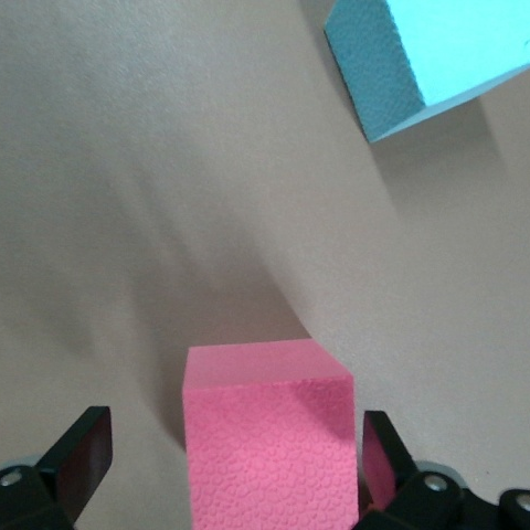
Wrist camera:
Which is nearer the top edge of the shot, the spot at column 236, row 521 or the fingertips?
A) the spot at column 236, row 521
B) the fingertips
B) the fingertips
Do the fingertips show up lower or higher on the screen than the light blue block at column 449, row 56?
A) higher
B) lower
B) lower
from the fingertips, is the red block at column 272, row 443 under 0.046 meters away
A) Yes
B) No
A) Yes
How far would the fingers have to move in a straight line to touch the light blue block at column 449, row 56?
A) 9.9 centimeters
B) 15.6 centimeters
B) 15.6 centimeters
